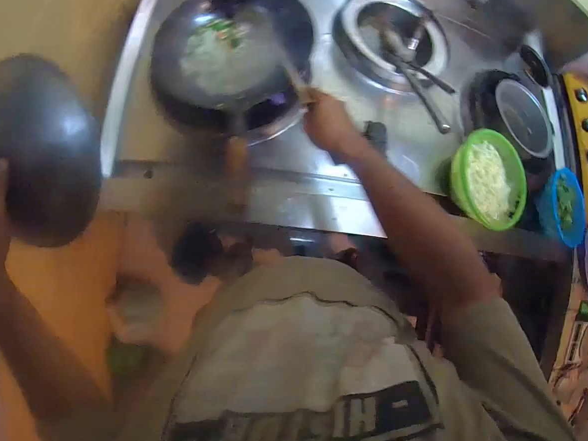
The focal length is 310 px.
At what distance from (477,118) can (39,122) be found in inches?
36.04

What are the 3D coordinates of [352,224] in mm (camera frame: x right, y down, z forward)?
(165, 10, 870)

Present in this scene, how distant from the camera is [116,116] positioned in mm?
624

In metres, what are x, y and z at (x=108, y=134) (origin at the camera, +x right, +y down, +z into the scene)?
(-0.433, -0.217, 0.622)

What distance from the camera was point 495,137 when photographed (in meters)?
0.660

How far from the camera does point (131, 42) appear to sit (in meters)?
0.631

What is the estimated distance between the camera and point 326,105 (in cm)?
42.5

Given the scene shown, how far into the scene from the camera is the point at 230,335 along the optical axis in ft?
0.864

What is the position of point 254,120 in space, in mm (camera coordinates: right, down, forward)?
(-83, -224, 660)

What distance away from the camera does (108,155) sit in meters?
0.625

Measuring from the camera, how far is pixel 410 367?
0.205 meters

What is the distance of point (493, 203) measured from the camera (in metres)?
0.641

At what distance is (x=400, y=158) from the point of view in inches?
29.05
